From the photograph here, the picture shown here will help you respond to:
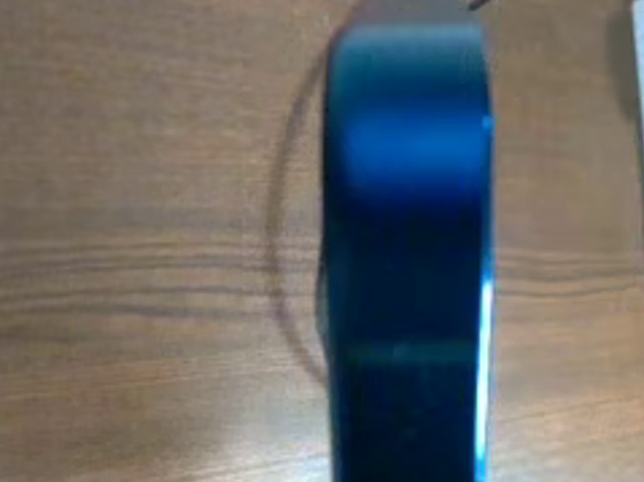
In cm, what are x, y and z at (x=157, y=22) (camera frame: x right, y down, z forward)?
(-6.7, -9.0, 38.5)

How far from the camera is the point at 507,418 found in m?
0.496

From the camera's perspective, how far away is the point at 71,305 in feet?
1.171

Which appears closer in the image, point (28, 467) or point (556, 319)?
point (28, 467)

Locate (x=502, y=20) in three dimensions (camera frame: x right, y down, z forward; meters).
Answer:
(0.105, -0.126, 0.509)

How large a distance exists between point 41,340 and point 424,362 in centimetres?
31.6

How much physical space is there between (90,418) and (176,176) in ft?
0.352

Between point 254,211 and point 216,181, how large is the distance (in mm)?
23

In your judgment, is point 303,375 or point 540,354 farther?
point 540,354

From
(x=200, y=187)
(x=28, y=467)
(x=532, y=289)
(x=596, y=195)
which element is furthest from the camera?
(x=596, y=195)

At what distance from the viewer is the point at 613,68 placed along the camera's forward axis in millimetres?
568

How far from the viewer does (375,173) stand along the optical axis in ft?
0.180

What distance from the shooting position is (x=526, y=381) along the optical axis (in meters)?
0.507

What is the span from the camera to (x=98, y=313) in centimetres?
36.2

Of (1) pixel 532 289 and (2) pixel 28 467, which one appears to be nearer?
(2) pixel 28 467

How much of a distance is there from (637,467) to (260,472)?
0.989 ft

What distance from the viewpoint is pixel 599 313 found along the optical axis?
0.551 m

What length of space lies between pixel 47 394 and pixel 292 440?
0.117 meters

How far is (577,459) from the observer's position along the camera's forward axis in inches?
21.00

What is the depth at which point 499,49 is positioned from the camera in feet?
1.659

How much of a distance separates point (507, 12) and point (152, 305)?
0.904 ft

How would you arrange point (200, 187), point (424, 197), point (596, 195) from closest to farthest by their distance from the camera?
point (424, 197), point (200, 187), point (596, 195)

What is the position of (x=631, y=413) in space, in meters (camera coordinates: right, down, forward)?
(0.210, 0.116, 0.568)
